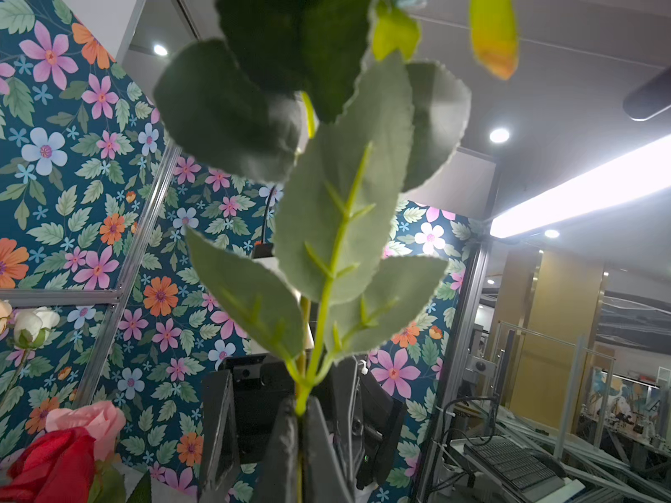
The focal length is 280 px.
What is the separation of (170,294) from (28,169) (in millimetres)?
471

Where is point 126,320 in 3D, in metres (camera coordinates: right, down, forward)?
(-0.691, 0.213, 0.854)

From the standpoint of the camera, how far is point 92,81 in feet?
1.900

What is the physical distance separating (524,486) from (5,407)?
1.237m

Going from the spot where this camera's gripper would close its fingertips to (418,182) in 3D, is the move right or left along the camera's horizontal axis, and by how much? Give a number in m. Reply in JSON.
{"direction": "right", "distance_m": 0.036}

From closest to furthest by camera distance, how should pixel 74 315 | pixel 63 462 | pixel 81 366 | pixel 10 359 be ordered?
pixel 63 462 → pixel 10 359 → pixel 74 315 → pixel 81 366

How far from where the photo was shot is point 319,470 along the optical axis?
0.063 meters

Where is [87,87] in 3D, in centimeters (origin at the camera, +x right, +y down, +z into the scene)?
(-56.0, -34.9, 57.5)

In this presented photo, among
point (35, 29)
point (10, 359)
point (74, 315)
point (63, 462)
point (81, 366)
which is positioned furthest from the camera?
point (81, 366)

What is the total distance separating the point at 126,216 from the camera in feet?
2.612

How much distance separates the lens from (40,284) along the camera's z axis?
1.931 ft

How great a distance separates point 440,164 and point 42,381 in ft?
3.482

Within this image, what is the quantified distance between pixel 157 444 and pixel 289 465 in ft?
3.486

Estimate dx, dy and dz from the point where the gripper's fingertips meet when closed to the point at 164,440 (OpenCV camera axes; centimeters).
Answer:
(-52.3, 50.1, 72.0)

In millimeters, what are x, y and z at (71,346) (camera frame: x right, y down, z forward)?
(-763, 257, 727)

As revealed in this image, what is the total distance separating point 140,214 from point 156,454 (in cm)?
71.2

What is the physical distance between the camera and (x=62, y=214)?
59.8 cm

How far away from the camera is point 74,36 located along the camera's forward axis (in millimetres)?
518

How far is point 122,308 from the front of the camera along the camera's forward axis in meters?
0.851

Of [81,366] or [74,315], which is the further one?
[81,366]

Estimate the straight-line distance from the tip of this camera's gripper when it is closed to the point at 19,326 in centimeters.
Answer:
56.0

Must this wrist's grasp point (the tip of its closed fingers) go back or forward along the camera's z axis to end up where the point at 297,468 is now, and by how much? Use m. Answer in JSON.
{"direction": "back", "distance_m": 0.030}

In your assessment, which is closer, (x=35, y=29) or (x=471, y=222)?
(x=35, y=29)

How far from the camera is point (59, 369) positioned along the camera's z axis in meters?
0.708

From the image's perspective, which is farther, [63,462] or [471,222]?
[471,222]

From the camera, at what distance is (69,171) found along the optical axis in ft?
1.927

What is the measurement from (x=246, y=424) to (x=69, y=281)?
0.780 metres
